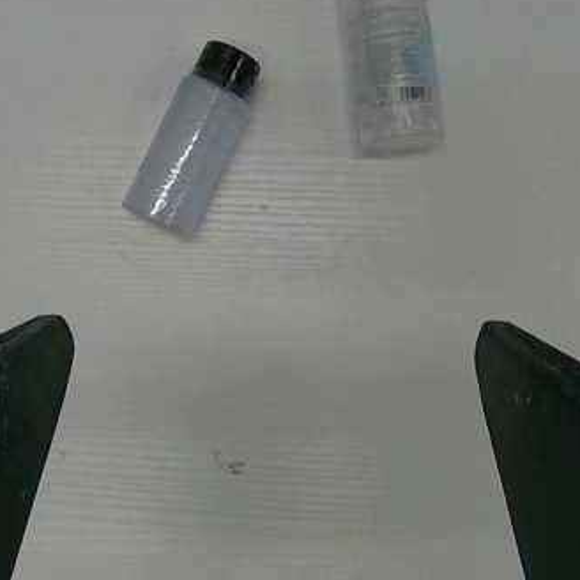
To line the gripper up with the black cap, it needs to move 3 centimetres to the left.
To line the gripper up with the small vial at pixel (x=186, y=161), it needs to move 5 centimetres to the left.
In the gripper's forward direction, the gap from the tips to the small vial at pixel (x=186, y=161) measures 15 centimetres.
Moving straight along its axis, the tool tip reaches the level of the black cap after 19 centimetres.
